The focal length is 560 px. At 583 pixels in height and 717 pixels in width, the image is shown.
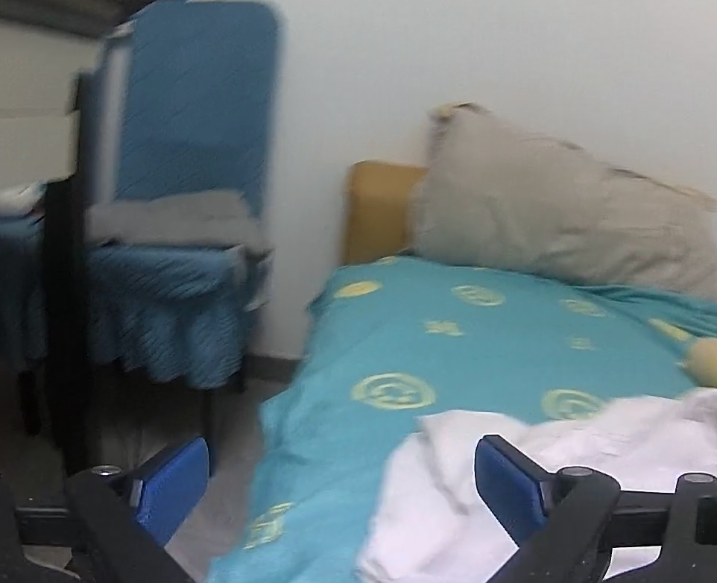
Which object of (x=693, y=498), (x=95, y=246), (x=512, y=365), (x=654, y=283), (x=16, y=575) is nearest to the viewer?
(x=16, y=575)

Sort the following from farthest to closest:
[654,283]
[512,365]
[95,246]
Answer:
[654,283], [95,246], [512,365]

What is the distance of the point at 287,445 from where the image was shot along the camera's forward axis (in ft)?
1.486

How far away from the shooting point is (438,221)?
1.063m

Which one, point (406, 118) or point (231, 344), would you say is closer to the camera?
point (231, 344)

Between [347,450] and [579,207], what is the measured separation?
0.799m

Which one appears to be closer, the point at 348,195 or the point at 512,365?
the point at 512,365

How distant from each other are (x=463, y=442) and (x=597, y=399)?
22.1 centimetres

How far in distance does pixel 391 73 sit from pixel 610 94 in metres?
0.522

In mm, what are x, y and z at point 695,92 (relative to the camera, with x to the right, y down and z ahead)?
(846, -504, 1147)

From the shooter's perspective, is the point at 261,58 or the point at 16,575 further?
the point at 261,58

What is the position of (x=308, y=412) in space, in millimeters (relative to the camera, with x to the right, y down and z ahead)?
(-45, 111, 503)

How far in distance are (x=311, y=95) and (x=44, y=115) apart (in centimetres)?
79.1

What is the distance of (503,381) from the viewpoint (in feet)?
1.908

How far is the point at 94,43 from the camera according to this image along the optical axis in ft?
1.771

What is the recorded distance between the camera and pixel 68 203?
22.45 inches

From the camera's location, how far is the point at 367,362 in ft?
1.965

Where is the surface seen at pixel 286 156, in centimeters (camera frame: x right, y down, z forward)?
(-16.3, -30.9, 123.8)

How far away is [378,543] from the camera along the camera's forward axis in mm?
311

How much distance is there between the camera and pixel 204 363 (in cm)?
89.6

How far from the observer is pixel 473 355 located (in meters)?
0.641

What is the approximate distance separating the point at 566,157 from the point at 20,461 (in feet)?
4.134

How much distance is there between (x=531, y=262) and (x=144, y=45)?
0.967 meters
